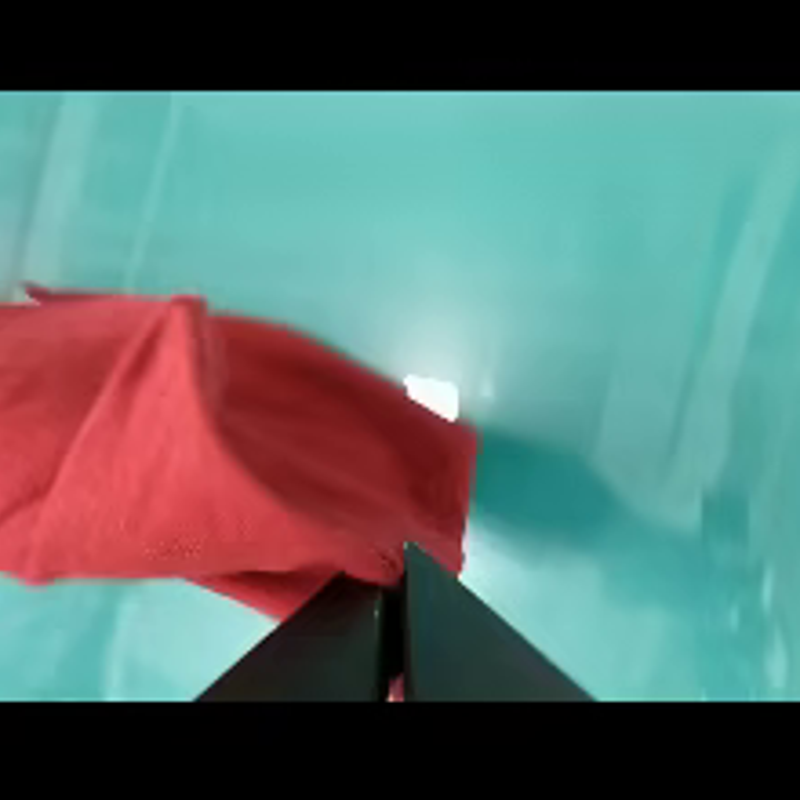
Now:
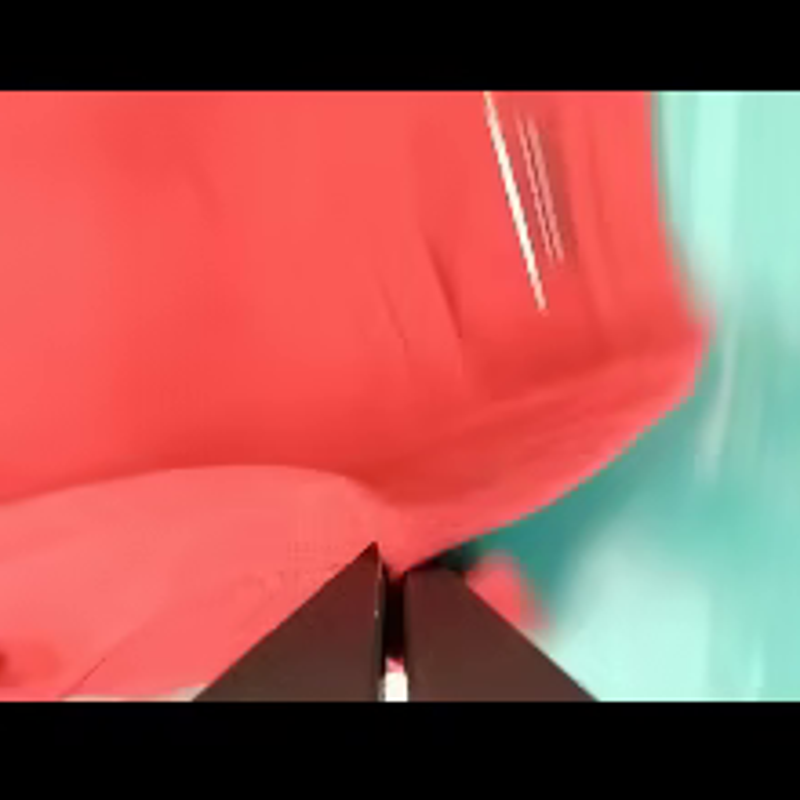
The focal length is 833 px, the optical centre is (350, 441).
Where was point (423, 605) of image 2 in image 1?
on the gripper
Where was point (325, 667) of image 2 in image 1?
on the gripper
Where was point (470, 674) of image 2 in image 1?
on the gripper
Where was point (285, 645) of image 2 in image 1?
on the gripper
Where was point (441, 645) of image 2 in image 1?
on the gripper
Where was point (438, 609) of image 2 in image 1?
on the gripper
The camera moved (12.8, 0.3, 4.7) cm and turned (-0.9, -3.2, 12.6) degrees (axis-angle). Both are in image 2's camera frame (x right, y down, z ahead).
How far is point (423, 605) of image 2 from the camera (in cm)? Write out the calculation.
Same point in image 1: it moves with the camera, so can't triangulate
Depth ~ 13.9 cm
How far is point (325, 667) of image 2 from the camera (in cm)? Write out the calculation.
Same point in image 1: it moves with the camera, so can't triangulate
Depth ~ 11.3 cm
